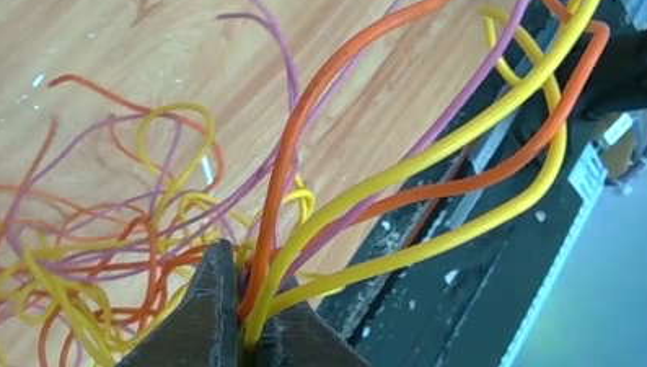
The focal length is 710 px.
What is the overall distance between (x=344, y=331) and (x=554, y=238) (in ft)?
0.720

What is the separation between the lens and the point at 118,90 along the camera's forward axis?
36.6 cm

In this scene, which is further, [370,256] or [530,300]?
[530,300]

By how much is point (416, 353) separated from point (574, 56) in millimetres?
270

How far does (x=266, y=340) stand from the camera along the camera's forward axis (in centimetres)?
9.5

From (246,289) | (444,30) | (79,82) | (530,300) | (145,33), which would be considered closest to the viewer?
(246,289)

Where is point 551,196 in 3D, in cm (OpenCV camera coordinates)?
(18.1, 1.0, 58.6)

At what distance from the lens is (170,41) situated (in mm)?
388

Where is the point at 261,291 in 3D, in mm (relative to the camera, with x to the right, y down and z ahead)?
(-10, 17, 112)

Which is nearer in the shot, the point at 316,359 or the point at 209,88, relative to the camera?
the point at 316,359

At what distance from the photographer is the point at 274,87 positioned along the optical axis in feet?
1.413

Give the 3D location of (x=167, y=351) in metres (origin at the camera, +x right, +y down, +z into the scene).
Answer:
(-0.020, 0.021, 0.087)

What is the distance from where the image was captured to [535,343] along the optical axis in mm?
565

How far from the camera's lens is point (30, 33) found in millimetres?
338

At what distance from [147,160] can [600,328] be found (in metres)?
0.433

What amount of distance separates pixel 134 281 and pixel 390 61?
0.236m

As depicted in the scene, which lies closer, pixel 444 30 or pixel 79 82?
pixel 79 82

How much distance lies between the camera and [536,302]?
568 mm

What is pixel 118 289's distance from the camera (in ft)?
1.179

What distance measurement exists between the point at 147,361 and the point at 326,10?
0.399m

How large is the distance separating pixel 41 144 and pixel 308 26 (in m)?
0.189

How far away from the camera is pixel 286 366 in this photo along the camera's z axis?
0.085 metres

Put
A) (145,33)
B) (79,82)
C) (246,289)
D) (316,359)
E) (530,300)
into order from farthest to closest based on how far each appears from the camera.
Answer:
(530,300)
(145,33)
(79,82)
(246,289)
(316,359)
